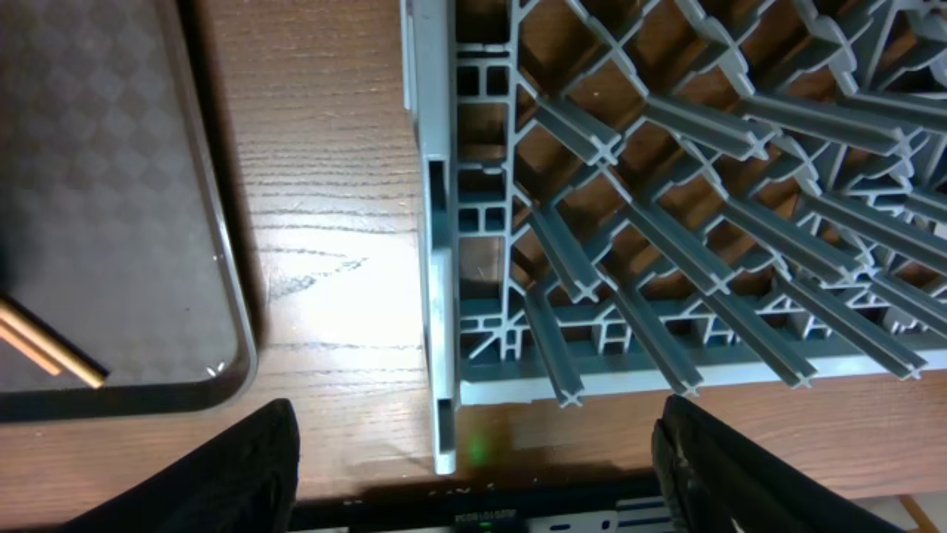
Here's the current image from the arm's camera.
Should the camera pan left to bring the black tray located at <116, 258> to the centre of the shot?
yes
Where would you grab the black tray located at <116, 258>, its left or right side, to pull it in toward the middle of the image?
right
Starting from the centre of the picture, which direction leads toward the wooden chopstick located at <21, 324>, left or right?
left
